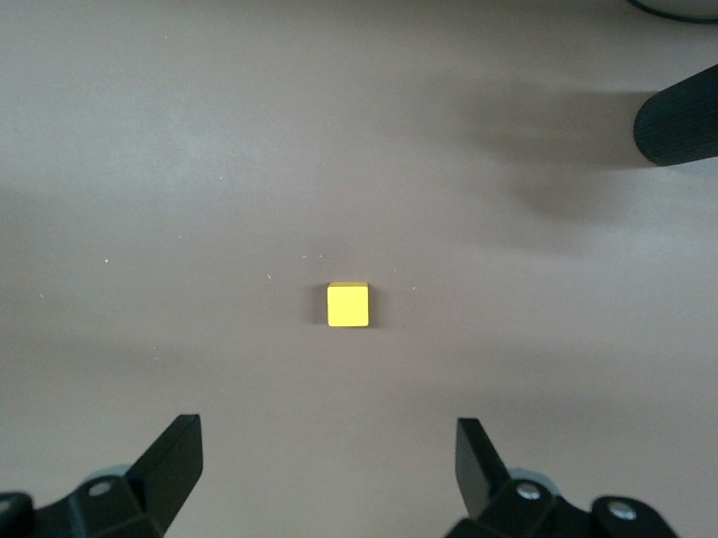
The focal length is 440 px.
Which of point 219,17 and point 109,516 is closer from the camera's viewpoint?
point 109,516

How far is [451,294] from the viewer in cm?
58.0

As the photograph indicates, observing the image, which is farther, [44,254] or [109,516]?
[44,254]

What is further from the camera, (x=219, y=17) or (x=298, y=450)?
(x=298, y=450)

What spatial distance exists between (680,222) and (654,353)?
0.179m

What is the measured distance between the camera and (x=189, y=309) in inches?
23.03

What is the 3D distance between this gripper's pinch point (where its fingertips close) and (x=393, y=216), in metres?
0.429

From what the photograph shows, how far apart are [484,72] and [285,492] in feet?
2.066

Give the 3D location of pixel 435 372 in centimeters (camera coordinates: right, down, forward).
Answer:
(10.1, 13.9, 59.2)

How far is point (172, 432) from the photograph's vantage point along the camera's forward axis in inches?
5.23

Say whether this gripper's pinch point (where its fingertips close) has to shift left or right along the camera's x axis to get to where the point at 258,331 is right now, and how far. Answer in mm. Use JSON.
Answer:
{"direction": "left", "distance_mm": 129}

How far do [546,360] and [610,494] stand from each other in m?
0.220

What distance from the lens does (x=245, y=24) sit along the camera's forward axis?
54.4 cm

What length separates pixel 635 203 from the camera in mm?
565

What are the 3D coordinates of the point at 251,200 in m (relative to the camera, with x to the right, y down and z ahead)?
(-0.144, -0.093, 0.568)

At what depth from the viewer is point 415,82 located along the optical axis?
0.551 metres

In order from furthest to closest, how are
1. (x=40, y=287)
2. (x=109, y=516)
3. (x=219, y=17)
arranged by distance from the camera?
(x=40, y=287)
(x=219, y=17)
(x=109, y=516)

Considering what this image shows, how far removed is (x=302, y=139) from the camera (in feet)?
1.836

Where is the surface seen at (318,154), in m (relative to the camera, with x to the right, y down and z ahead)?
(-0.057, -0.151, 0.561)

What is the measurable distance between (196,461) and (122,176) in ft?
1.728

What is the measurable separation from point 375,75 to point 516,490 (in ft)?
1.767

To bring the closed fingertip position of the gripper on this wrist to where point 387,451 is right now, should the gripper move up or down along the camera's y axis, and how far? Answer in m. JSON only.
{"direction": "down", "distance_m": 0.193}

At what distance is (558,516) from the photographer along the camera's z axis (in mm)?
100

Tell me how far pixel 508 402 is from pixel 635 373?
0.178 metres

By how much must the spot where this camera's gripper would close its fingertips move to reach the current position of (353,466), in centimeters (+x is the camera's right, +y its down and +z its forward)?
(0.0, 21.6, 44.4)

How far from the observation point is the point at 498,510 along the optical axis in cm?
9.9

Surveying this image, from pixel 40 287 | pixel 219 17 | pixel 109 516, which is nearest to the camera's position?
pixel 109 516
